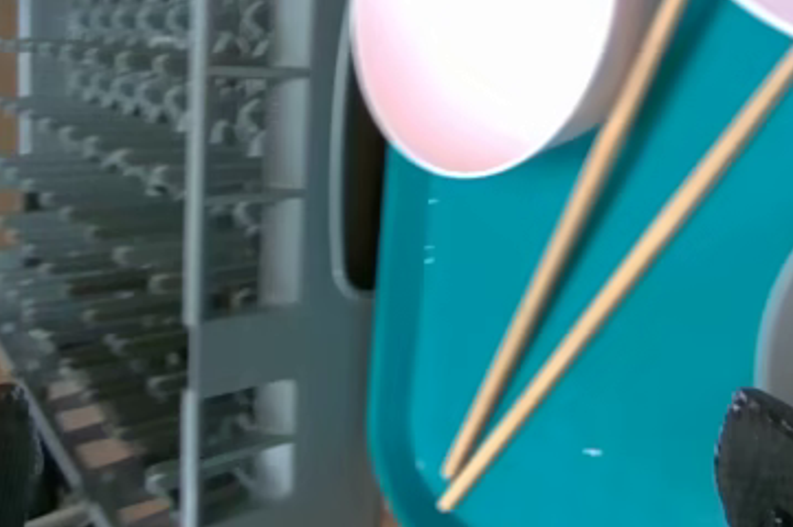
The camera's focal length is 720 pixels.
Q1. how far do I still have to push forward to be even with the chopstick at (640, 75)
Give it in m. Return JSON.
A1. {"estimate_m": 0.138}

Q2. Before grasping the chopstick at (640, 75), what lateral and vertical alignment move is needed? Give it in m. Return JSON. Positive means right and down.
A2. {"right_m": 0.081, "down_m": -0.005}

